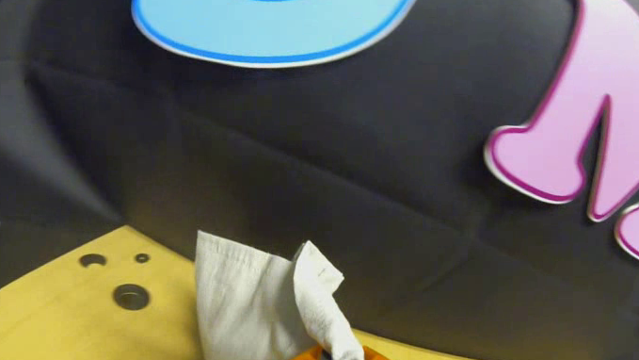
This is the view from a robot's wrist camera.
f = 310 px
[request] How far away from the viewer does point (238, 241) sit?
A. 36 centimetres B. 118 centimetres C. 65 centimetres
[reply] A
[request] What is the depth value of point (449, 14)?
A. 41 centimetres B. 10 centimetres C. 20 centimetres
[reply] C
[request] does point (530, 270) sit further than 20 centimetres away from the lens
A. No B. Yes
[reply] B
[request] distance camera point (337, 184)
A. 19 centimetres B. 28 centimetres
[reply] B
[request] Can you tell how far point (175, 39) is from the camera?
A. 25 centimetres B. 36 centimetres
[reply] A
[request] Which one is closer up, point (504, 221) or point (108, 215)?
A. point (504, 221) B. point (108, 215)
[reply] A
